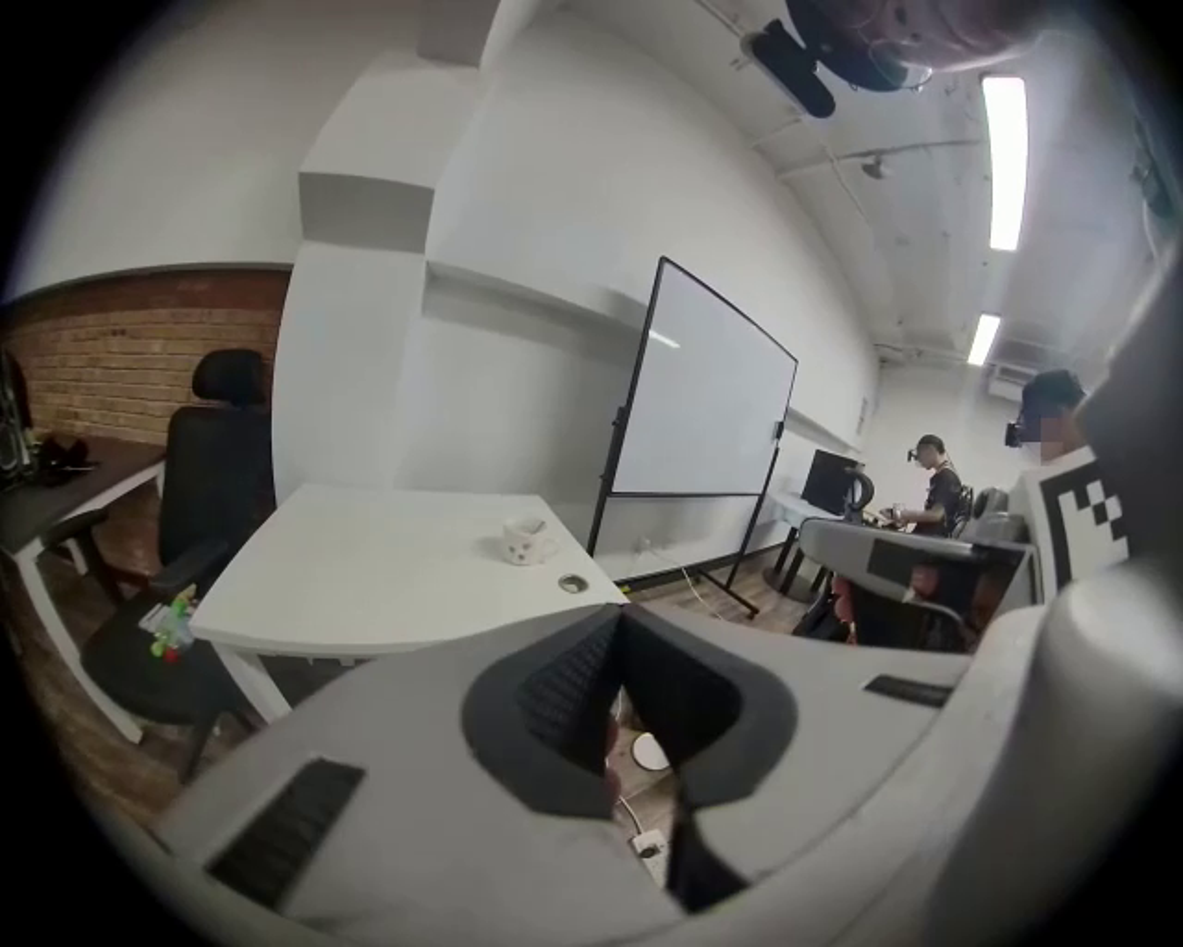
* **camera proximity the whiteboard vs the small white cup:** the small white cup
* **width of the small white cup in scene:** 4.4 in
